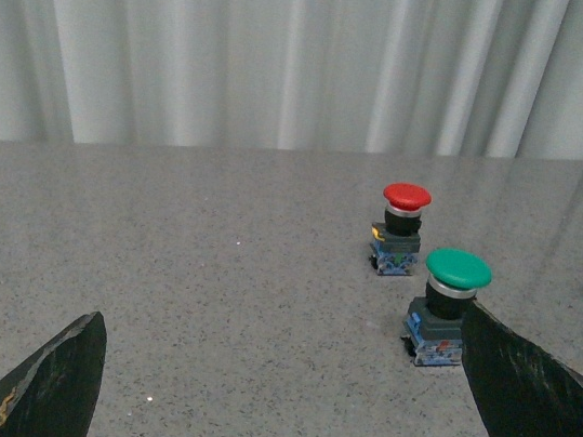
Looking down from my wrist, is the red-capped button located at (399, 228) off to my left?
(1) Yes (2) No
2
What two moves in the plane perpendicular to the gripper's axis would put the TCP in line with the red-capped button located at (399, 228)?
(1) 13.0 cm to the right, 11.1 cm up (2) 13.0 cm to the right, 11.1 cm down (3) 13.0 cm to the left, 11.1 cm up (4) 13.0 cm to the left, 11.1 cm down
2
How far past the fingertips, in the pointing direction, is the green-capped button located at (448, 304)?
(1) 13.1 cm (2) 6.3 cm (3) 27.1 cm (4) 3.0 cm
1
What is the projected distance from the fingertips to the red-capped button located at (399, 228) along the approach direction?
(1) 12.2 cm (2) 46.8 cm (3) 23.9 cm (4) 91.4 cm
3
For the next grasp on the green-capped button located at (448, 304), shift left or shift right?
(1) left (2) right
2
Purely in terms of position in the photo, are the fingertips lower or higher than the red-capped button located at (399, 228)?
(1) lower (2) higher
1
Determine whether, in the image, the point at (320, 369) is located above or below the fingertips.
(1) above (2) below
2
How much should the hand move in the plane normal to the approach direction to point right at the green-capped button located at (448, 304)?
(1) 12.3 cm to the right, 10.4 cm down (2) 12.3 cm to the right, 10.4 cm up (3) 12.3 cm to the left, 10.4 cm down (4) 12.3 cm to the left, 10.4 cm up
1
